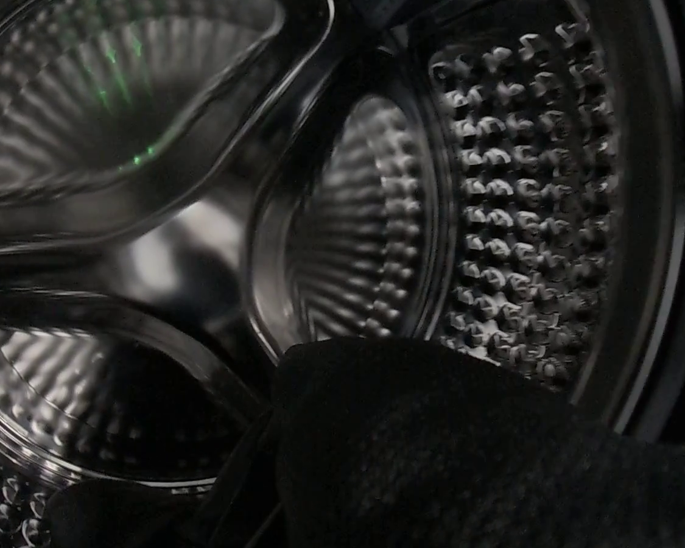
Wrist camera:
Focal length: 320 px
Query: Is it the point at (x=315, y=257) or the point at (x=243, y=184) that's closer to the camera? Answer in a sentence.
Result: The point at (x=243, y=184) is closer.
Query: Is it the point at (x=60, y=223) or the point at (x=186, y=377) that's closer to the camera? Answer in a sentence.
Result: The point at (x=60, y=223) is closer.
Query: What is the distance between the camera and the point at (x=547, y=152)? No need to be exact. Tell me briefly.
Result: 8 in or so.
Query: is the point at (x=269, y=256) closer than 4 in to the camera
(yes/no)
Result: No
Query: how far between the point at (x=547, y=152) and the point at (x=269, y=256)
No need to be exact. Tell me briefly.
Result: Best guess: 9 in.
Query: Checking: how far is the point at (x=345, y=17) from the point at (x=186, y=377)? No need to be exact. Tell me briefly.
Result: Looks like 13 in.
